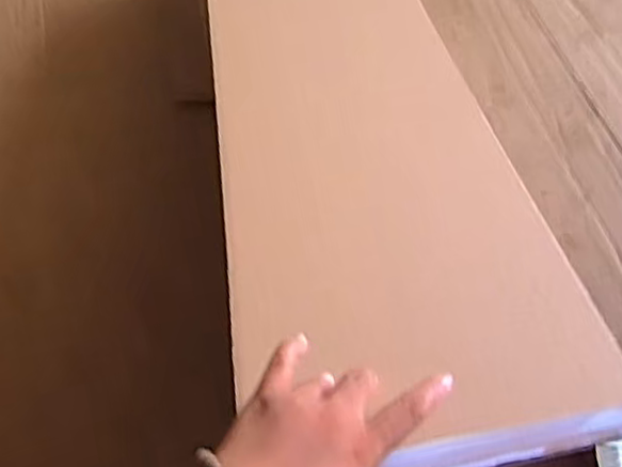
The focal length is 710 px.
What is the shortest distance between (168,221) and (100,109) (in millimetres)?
262

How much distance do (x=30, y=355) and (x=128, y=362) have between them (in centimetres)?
12.4

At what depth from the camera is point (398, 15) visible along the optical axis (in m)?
0.843

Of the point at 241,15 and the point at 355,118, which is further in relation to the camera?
the point at 241,15

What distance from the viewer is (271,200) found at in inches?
25.13

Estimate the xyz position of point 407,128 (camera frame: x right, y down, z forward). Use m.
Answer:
(0.095, -0.101, 0.683)

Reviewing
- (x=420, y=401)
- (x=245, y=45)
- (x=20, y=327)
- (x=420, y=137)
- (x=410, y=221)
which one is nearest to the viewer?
(x=420, y=401)

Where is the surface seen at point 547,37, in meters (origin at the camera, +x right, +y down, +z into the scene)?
(0.398, -0.326, 1.151)

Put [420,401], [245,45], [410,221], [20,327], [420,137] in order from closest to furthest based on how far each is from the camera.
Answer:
1. [420,401]
2. [410,221]
3. [420,137]
4. [245,45]
5. [20,327]

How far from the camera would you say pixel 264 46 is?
84.3cm

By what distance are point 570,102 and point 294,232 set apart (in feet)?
2.149

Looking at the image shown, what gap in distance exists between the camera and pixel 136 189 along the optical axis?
102.4 cm

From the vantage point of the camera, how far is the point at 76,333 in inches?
36.74

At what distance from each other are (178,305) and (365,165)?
378 mm

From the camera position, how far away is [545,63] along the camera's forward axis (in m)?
1.119

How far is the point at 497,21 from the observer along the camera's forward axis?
3.872ft

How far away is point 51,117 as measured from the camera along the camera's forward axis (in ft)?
3.794

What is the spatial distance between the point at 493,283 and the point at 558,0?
33.29 inches

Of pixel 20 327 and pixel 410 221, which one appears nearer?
pixel 410 221

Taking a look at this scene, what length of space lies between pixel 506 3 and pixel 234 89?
0.634 m

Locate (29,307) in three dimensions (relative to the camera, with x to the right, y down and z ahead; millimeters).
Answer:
(-353, 95, 960)

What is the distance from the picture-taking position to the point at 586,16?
3.842 ft
